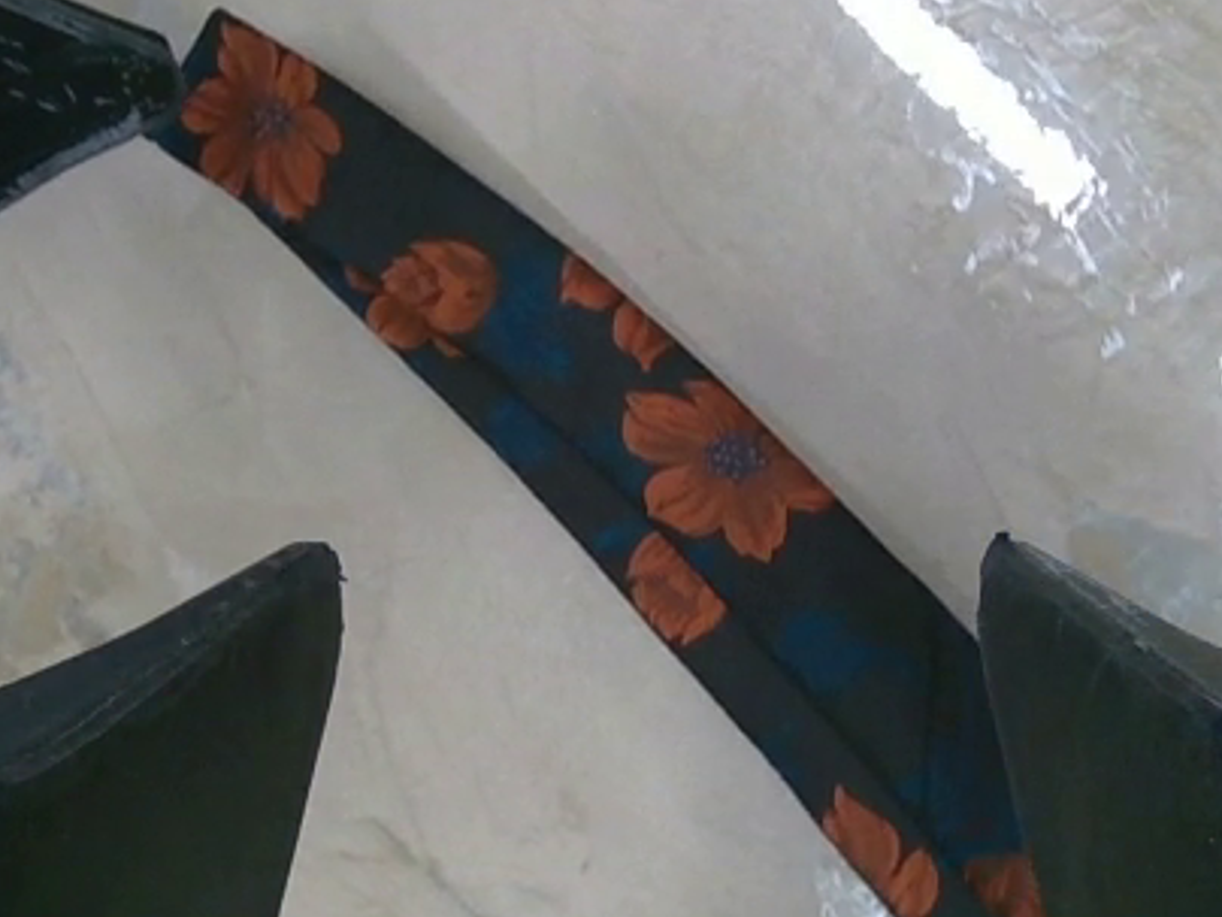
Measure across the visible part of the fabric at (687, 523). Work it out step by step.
Physical size ≈ 4.6 cm
Opposite edges: (620, 586), (778, 440)
Size in the image = √((778 - 620)² + (586 - 440)²) = 215 px
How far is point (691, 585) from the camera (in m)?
0.243
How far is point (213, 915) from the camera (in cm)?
10.7
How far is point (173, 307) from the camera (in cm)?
30.8
